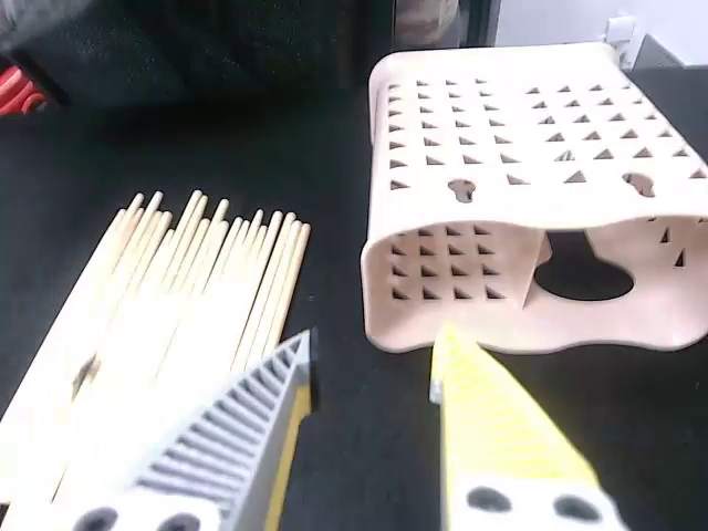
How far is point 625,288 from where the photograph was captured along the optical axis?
0.839 ft

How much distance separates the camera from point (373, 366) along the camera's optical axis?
231 millimetres

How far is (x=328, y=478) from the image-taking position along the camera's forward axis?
0.198 m

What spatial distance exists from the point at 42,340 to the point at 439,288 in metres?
0.204

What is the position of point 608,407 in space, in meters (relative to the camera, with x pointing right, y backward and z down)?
(0.112, -0.211, 0.062)

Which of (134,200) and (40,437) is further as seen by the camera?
(134,200)

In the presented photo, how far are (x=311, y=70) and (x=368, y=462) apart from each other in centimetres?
32.2

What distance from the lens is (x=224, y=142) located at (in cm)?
37.9

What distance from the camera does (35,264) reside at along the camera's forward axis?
11.67 inches

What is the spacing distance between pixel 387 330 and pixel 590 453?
0.097 meters

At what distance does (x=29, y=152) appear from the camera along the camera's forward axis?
38.5 cm

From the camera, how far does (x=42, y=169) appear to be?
36.8cm

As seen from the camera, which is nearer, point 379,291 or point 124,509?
point 124,509

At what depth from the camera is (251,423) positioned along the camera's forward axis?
9.4 centimetres

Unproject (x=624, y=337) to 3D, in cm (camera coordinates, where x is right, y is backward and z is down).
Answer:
(13.1, -23.4, 3.7)

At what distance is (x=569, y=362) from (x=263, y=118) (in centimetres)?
28.5

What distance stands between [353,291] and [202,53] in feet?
0.812

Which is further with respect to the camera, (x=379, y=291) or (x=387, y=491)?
(x=379, y=291)

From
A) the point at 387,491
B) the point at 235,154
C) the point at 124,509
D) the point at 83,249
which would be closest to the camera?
the point at 124,509

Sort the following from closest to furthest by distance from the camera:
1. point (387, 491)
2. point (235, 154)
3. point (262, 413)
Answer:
1. point (262, 413)
2. point (387, 491)
3. point (235, 154)

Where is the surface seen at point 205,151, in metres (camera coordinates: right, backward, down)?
(-0.101, -0.371, -0.079)

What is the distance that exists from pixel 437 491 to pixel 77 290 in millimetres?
213

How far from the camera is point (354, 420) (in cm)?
21.3
